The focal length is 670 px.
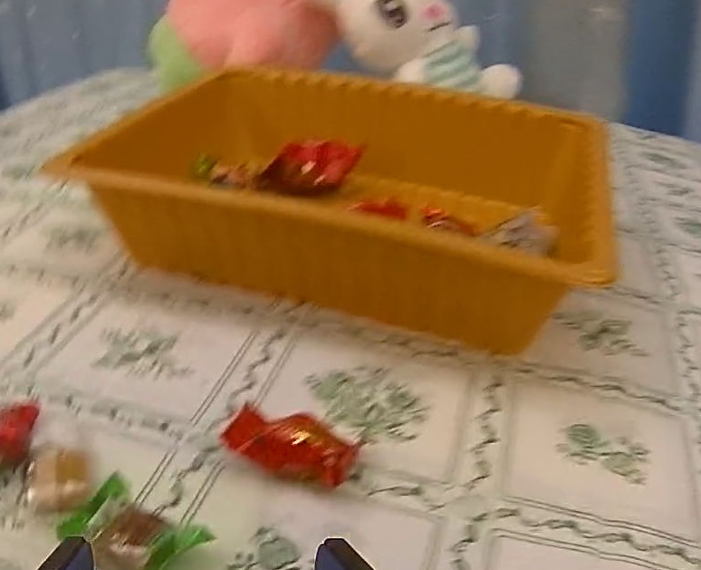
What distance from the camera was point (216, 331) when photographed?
305 millimetres

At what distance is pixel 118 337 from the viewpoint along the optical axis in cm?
29.7

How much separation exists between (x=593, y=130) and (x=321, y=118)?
0.592 ft

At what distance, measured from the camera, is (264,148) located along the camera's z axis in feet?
1.56

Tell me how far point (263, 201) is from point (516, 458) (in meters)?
0.14

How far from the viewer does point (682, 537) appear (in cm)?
21.4

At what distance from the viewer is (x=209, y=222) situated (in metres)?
0.30

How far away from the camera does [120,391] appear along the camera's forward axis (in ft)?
0.86

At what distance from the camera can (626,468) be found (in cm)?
24.4

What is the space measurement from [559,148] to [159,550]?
1.116 ft

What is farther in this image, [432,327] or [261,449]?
[432,327]

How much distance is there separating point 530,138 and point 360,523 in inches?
11.36

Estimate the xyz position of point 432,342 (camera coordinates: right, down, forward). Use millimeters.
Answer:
(37, 25, 306)

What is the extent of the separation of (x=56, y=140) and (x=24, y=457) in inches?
15.60

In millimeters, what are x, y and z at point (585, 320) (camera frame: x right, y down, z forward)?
(121, 14, 333)

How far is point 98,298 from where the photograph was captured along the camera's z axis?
0.32 meters

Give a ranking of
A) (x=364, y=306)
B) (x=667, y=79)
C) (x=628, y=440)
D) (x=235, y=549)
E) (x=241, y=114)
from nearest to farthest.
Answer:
1. (x=235, y=549)
2. (x=628, y=440)
3. (x=364, y=306)
4. (x=241, y=114)
5. (x=667, y=79)

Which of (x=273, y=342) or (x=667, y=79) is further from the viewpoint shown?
(x=667, y=79)

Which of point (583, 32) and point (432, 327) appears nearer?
point (432, 327)

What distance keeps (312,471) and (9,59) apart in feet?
4.34

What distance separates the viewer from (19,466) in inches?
8.66

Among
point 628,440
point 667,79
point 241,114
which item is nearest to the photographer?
point 628,440

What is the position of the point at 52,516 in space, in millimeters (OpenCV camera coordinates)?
(-98, 77, 201)
